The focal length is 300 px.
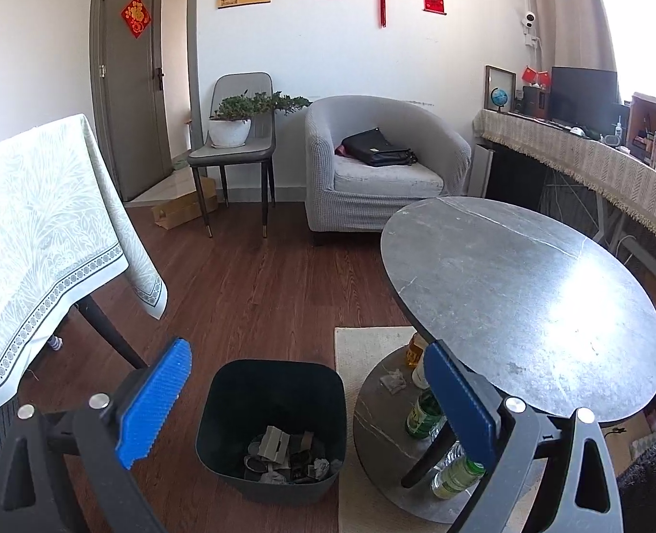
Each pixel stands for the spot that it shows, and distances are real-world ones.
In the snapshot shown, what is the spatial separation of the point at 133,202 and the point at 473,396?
2460 millimetres

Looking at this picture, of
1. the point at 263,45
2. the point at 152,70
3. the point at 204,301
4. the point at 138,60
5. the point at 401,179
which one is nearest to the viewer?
the point at 204,301

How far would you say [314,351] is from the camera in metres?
0.866

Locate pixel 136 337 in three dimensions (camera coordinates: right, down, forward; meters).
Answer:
(-0.654, 0.251, 0.842)

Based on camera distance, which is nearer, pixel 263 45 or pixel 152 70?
pixel 263 45

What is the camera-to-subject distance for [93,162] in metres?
0.354

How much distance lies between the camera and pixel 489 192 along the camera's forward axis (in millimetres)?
1525

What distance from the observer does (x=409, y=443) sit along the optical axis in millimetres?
494

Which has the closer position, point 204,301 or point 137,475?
point 137,475

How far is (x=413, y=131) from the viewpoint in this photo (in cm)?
134.0

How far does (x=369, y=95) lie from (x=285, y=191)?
0.786 metres

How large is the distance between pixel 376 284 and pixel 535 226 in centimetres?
74.3

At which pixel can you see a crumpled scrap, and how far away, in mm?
(392, 380), 627 mm

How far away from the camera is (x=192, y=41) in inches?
48.63

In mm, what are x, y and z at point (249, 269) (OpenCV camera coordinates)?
(-330, 15, 1209)

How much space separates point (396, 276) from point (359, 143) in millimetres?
1248

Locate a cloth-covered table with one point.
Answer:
(14, 246)

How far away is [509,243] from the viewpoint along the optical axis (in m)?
0.378

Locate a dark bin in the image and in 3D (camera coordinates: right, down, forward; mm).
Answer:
(272, 430), at (-112, 349, 550)

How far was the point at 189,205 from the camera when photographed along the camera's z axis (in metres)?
1.696
